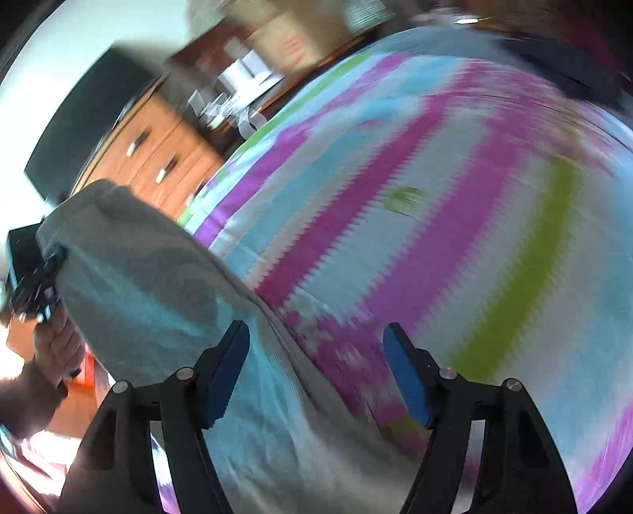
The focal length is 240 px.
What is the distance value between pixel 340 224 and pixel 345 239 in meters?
0.016

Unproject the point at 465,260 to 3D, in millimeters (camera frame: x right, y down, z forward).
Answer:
(90, -2, 129)

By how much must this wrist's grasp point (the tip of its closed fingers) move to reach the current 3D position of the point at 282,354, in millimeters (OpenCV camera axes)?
(-23, 23, 22)

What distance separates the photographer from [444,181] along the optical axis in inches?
6.34

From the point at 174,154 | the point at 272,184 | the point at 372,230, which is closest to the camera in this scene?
the point at 372,230

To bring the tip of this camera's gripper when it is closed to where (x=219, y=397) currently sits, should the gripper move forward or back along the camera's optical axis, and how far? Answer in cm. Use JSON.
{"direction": "back", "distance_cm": 5.7}

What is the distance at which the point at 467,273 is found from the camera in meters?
0.125

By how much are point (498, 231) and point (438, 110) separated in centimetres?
16.0

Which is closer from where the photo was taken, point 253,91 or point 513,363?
point 513,363

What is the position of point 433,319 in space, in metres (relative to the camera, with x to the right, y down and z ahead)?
(0.066, 0.032, 0.125)

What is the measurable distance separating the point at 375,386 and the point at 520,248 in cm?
12.5

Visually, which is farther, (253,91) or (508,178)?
(253,91)

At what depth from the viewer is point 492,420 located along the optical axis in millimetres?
52

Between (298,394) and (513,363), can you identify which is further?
(298,394)

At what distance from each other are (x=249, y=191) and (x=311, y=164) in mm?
85

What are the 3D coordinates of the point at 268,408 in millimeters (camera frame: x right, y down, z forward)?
(-32, 99, 143)

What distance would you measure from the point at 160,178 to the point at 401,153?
994 mm

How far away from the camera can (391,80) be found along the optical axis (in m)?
0.269

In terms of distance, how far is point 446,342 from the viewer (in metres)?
0.115

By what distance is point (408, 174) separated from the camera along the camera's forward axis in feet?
0.591

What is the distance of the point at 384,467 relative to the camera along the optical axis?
0.309ft

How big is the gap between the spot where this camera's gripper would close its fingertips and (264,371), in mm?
56

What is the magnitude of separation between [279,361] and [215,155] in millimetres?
1010

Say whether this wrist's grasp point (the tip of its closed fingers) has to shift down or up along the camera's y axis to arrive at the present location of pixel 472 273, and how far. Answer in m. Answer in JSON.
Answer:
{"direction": "up", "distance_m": 0.030}

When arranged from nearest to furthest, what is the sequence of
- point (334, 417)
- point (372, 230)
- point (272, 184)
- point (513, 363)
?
point (513, 363), point (334, 417), point (372, 230), point (272, 184)

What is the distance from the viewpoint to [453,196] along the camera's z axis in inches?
5.99

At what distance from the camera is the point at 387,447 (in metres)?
0.103
